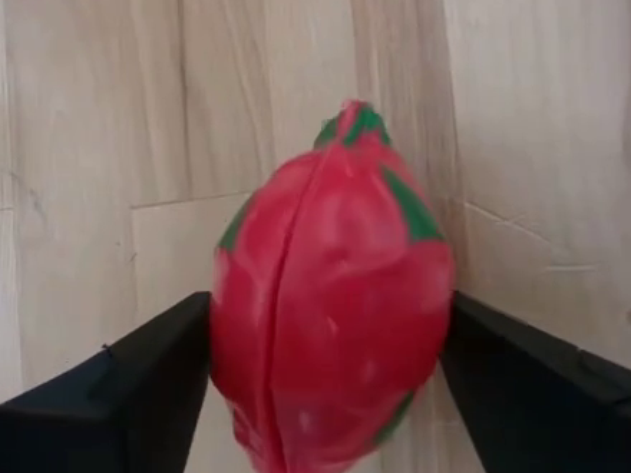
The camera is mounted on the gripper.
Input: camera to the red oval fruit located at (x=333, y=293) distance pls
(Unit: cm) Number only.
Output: 8.1
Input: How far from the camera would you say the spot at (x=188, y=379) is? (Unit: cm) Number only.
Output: 8.4
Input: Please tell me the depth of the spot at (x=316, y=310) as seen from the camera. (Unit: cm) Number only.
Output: 8.0
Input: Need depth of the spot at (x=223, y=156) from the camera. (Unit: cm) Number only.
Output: 12.9
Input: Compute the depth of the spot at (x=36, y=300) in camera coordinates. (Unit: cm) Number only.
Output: 14.5
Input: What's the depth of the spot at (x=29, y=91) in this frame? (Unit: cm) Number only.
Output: 14.7
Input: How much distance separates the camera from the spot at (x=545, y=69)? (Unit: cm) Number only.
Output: 11.1
